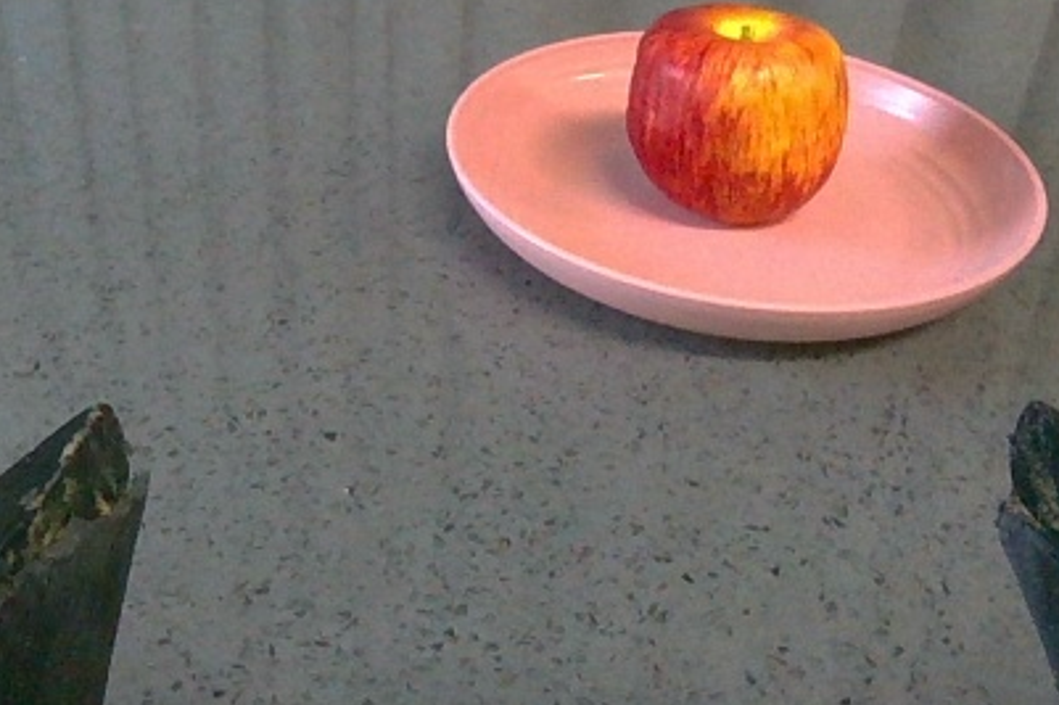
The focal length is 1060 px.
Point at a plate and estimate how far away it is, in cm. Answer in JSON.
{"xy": [928, 209], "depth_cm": 35.6}
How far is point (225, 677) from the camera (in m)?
0.207
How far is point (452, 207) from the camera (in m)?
0.369
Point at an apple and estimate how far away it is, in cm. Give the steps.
Location: (740, 88)
Opposite edges: (628, 90), (843, 136)
Size in pixels = √((843 - 628)² + (136 - 90)²) = 220 px
Real size ≈ 6.9 cm
Distance from the camera = focal length × real size / size in pixels = 1060 × 6.9 / 220 = 33.2 cm
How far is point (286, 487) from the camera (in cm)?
25.2
